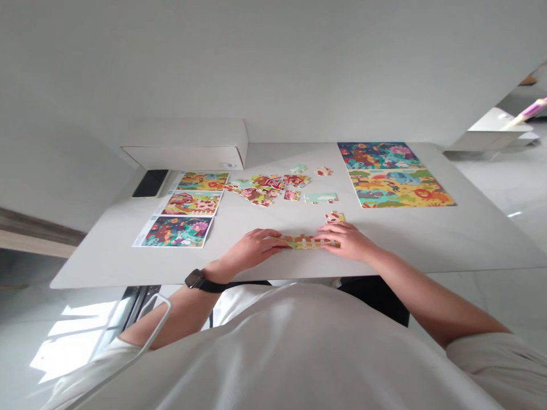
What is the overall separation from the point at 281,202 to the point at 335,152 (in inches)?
16.14

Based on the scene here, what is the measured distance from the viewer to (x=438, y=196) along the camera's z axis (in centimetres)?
56.3

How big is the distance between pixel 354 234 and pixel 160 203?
1.928ft

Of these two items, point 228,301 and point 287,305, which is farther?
point 228,301

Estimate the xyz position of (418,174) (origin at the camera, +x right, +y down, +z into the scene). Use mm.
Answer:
(559, -157, 640)

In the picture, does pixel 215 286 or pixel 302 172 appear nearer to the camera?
pixel 215 286

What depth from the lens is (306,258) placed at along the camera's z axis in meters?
0.421

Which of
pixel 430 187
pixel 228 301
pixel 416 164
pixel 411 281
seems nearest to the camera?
pixel 411 281

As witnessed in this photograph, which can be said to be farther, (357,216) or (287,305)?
(357,216)

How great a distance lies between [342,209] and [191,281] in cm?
45.4

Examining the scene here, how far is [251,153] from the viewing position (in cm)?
74.7

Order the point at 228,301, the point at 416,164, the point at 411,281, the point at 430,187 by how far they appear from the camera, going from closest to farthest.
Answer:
1. the point at 411,281
2. the point at 228,301
3. the point at 430,187
4. the point at 416,164

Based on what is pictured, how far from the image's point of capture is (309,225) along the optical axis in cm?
51.1

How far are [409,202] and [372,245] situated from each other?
0.311 metres

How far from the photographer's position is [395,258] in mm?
350

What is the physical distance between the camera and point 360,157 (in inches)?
28.12

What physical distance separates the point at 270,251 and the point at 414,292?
311 millimetres

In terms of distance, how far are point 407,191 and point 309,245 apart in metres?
0.439

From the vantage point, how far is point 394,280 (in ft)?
1.114

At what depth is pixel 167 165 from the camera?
0.704 metres

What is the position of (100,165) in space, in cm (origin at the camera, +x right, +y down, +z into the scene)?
(-68.2, -20.6, 79.9)

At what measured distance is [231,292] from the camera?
54.7 cm

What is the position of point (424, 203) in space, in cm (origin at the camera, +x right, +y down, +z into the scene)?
(49.9, -0.7, 54.4)
